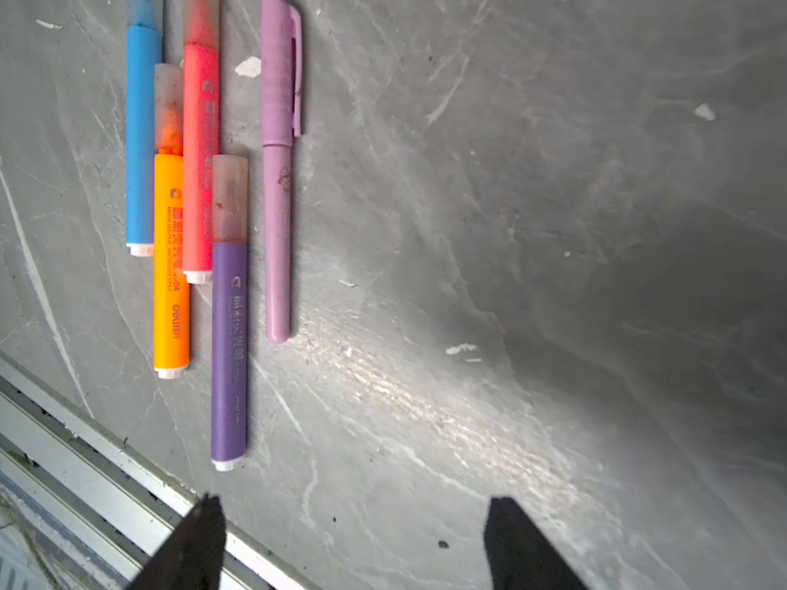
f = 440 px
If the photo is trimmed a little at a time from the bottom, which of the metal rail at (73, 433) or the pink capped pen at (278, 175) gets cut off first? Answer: the metal rail
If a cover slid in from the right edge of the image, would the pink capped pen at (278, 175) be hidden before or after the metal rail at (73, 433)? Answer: before
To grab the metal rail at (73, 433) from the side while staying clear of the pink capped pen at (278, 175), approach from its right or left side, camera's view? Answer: left
